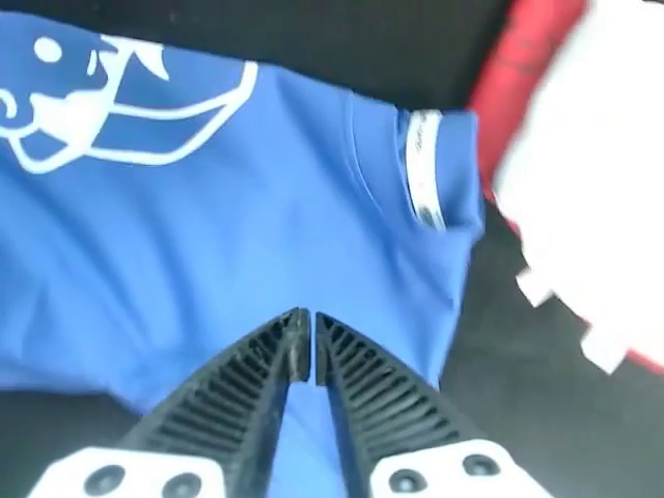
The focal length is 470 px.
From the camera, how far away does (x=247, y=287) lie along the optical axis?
0.669 ft

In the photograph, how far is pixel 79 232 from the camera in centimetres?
19.8

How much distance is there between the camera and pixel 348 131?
20.9 cm

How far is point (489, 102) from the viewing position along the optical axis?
21.3cm

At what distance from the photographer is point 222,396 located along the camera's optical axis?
0.310 feet

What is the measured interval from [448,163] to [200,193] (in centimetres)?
11.1

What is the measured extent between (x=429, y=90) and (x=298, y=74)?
2.51 inches

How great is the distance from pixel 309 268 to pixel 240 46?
108 millimetres

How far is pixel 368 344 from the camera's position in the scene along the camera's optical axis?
111 millimetres

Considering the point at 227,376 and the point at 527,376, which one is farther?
the point at 527,376

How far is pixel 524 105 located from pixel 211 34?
14.5 centimetres

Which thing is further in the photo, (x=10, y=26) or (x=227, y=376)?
(x=10, y=26)

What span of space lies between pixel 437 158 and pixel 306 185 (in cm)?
6.1

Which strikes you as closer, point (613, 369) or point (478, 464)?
point (478, 464)

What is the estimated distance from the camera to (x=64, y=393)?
0.201 meters

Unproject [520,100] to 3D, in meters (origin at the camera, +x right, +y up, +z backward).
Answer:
(0.079, 0.066, -0.208)

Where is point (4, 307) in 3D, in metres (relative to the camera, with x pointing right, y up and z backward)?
(-0.138, -0.024, -0.191)

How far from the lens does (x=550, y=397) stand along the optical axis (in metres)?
0.232

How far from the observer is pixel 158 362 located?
0.657 ft

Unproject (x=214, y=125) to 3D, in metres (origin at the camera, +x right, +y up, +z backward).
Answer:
(-0.056, 0.055, -0.206)

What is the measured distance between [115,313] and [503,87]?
0.196 m
